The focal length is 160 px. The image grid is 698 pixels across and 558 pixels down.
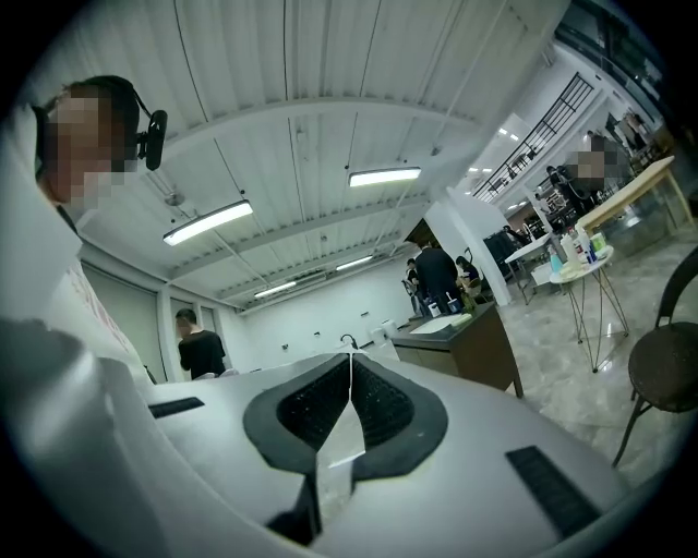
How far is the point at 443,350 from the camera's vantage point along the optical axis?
0.76 meters

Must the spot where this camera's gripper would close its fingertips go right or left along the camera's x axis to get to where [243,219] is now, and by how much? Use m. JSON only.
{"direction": "left", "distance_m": 1.523}

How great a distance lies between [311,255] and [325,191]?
6.701 feet

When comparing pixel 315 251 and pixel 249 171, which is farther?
pixel 315 251

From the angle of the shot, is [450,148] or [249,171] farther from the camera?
[450,148]

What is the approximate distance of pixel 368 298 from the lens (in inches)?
199.87

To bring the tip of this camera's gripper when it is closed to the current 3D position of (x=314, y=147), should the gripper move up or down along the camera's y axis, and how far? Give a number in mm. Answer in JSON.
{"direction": "up", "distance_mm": 1433}

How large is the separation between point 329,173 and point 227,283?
3.45 m

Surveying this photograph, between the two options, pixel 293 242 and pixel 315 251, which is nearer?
pixel 293 242

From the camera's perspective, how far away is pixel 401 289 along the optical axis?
5.30 m

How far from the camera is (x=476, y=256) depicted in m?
2.67

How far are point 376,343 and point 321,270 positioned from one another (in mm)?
2830

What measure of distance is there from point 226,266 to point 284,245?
125.9cm

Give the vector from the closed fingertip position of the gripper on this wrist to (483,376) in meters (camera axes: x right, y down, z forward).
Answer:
(0.768, 0.551, 0.587)

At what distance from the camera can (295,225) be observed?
2.70 metres

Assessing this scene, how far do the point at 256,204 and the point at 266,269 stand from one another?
2.09m

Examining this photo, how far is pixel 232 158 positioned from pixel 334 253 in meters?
3.37

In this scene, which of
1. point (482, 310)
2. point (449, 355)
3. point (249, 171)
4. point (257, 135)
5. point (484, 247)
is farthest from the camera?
point (484, 247)

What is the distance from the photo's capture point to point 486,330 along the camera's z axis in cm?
76.4

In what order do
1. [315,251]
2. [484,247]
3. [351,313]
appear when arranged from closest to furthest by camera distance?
[484,247] → [315,251] → [351,313]

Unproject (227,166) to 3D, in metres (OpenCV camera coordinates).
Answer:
(-1.267, -1.081, 1.283)

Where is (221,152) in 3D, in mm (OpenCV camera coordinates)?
(-1228, -1139, 1120)

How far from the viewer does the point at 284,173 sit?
5.656ft

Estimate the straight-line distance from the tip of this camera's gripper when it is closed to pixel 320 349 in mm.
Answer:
5141

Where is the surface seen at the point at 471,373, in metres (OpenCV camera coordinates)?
(0.654, 0.553, 0.687)

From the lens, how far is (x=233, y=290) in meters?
3.74

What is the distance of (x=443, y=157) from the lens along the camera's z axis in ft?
7.71
